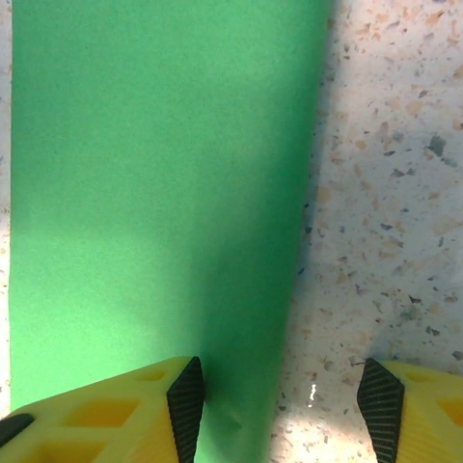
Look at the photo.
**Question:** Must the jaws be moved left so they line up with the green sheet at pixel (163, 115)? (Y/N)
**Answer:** Y

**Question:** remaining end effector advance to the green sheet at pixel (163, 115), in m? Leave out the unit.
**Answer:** 0.033

